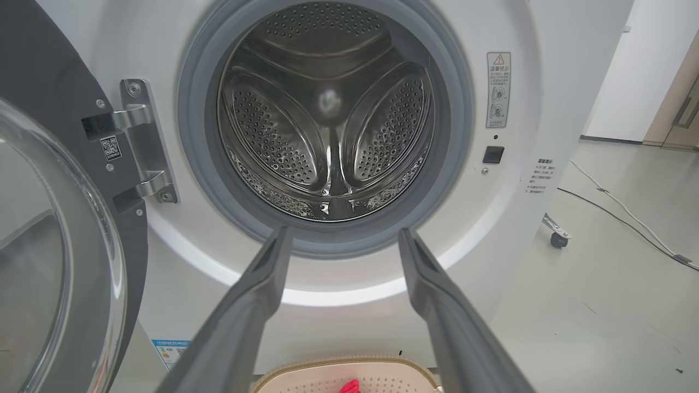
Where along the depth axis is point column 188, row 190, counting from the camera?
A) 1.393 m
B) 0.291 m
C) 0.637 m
B
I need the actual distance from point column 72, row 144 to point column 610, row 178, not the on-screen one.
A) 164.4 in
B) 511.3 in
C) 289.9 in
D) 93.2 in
D
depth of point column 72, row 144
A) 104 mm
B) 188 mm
B
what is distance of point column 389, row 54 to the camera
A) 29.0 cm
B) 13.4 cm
A
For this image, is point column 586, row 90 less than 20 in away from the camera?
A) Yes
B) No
A
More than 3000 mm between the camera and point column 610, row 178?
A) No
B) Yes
A
